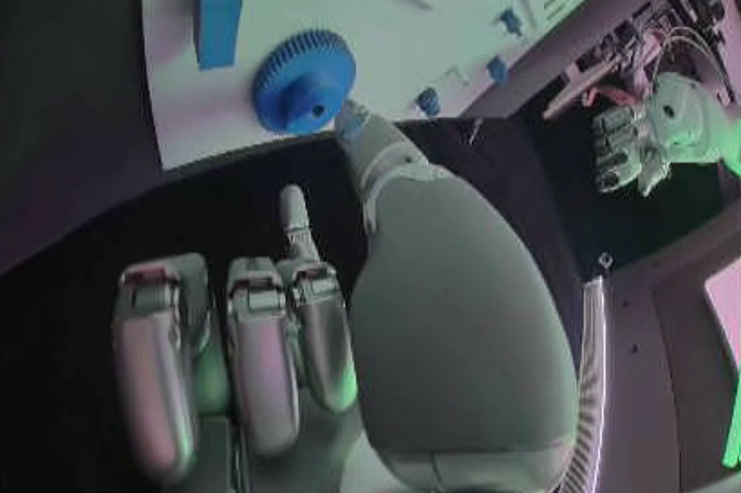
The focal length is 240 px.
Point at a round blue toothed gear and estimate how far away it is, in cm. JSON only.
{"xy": [308, 76], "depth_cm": 11.1}
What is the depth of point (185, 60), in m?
0.074
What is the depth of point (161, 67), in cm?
6.8
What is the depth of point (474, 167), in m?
1.460
